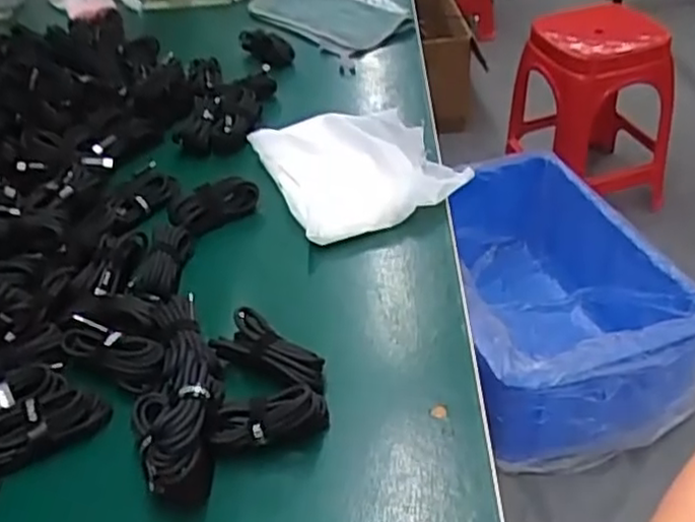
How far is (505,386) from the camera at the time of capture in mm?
1112

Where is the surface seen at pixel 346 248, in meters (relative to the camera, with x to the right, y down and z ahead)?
(0.000, -0.010, 0.598)

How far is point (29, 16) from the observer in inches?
45.88

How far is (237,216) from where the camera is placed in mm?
646

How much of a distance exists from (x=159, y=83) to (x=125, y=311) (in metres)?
0.343

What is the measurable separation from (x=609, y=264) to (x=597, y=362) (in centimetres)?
49.9

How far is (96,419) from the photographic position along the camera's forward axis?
1.548ft

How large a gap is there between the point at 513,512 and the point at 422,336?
88.1 centimetres

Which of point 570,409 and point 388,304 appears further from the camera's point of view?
point 570,409

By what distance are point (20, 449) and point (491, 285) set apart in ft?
4.238

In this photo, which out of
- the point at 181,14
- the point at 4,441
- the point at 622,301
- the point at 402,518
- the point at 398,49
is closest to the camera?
the point at 402,518

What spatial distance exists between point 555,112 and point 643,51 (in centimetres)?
36.3

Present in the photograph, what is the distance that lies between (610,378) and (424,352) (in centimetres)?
72.0

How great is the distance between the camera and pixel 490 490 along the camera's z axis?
1.336 ft

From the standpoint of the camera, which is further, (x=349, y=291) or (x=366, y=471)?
(x=349, y=291)

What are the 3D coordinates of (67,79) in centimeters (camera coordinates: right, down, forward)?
(-27.8, -18.0, 72.9)

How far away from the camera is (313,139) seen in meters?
0.692

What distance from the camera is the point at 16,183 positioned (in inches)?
26.65

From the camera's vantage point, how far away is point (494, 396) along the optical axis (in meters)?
1.137

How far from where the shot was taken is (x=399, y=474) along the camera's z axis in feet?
1.396

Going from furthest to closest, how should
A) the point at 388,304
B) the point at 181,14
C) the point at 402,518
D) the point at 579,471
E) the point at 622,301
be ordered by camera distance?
the point at 622,301 > the point at 579,471 > the point at 181,14 > the point at 388,304 > the point at 402,518

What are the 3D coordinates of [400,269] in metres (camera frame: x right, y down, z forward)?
(0.042, 0.007, 0.570)

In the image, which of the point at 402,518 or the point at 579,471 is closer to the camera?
the point at 402,518
